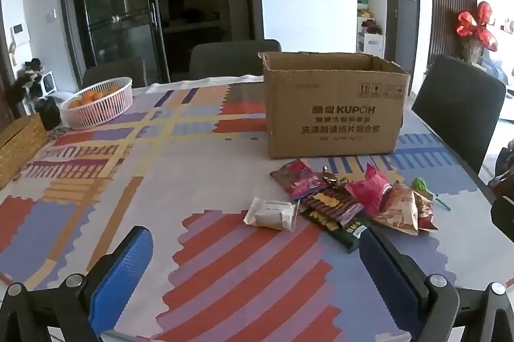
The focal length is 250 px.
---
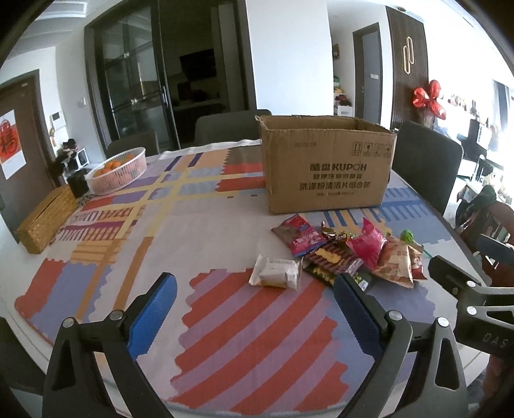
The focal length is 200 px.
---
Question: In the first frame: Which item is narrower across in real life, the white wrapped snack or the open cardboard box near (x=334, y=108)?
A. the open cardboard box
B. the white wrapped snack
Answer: B

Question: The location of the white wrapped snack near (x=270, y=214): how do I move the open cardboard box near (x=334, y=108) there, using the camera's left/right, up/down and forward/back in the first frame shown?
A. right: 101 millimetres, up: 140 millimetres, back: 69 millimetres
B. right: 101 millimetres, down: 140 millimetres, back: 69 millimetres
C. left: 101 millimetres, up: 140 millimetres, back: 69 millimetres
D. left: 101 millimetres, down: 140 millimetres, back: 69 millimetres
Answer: D

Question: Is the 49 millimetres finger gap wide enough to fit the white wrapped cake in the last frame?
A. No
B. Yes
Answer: B

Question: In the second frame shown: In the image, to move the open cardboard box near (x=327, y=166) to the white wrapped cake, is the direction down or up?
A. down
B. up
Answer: A

